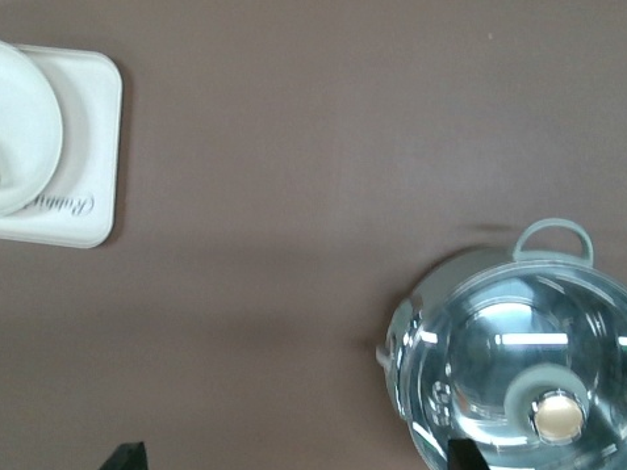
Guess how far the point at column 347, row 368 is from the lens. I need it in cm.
About 59.3 cm.

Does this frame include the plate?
Yes.

